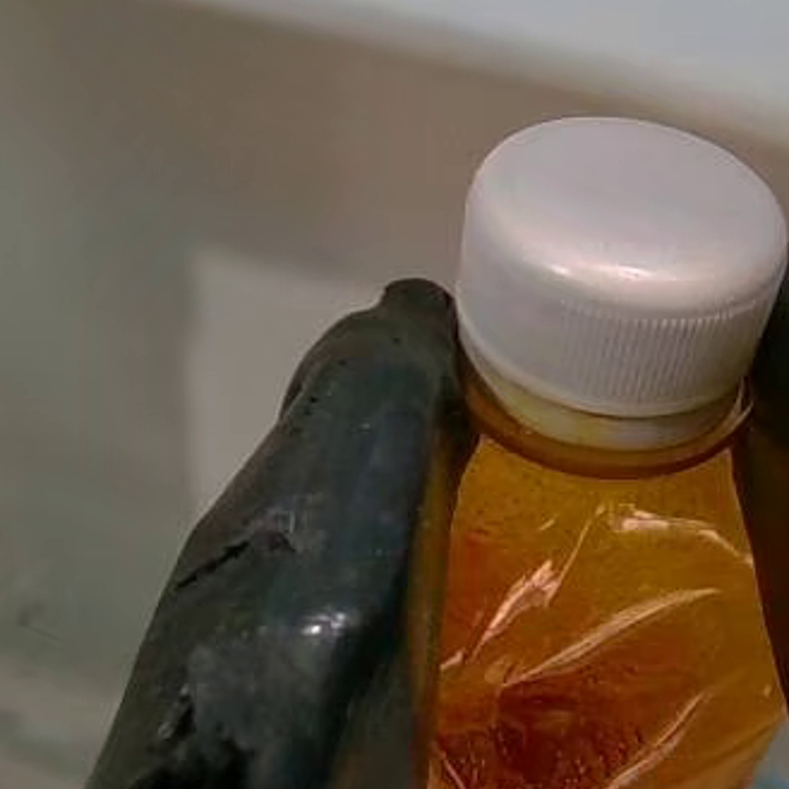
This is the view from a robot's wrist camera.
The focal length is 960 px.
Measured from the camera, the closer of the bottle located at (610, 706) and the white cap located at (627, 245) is the white cap.
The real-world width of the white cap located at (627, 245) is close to 2.6 cm.
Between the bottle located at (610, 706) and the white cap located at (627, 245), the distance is 5.3 cm.
